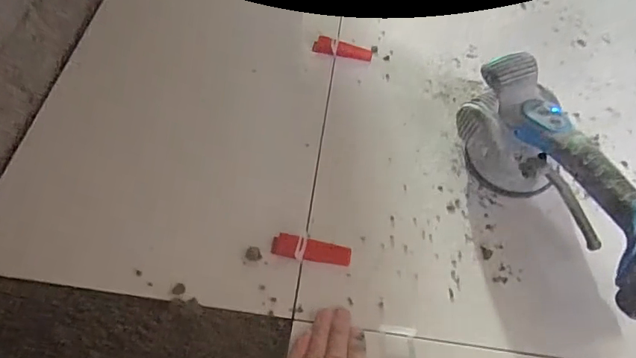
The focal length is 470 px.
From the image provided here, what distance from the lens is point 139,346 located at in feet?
1.505

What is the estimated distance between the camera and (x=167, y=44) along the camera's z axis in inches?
27.94

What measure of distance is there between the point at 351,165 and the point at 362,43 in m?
0.214

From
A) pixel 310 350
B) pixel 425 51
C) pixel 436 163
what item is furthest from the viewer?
pixel 425 51

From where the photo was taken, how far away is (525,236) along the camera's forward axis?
0.534 metres

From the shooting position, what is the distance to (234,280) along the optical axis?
1.643 feet

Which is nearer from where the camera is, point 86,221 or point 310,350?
point 310,350

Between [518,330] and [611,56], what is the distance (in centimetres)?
46.3

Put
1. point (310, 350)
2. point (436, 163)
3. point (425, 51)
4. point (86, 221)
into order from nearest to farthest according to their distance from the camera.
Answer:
point (310, 350), point (86, 221), point (436, 163), point (425, 51)

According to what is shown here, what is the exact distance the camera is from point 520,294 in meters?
0.505

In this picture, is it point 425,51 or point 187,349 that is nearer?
point 187,349

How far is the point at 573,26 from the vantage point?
73.0 centimetres

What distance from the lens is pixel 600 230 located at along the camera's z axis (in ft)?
1.687

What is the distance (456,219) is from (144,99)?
43.8 cm

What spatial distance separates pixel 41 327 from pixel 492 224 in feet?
1.600

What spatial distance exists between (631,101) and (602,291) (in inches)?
12.01

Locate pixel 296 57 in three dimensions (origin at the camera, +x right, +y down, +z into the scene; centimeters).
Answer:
(-3.1, -17.9, 69.0)

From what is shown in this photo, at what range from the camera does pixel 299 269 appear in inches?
20.03

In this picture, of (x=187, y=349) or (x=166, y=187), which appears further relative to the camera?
(x=166, y=187)

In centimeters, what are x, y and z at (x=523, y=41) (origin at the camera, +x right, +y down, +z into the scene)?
(31.0, -20.7, 71.0)

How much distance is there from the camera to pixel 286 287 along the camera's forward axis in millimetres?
498

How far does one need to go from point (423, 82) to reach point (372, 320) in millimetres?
350

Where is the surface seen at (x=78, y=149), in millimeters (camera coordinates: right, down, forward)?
(-296, -36, 583)
